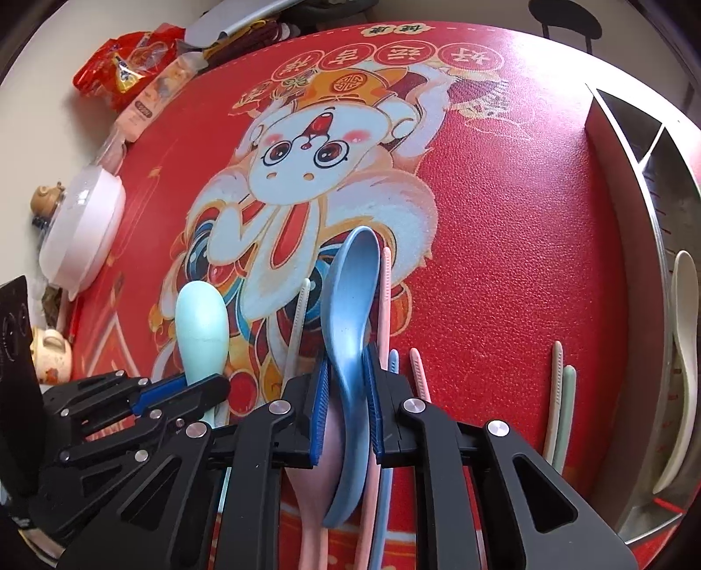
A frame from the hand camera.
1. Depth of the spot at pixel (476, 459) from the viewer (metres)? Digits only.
0.062
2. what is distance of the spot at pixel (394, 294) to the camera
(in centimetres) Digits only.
13.3
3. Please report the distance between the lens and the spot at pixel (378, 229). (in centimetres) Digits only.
14.7
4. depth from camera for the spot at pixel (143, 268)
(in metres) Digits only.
0.223
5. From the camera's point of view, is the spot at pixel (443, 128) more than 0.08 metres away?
yes
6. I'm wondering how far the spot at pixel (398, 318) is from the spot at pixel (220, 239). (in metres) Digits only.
0.144
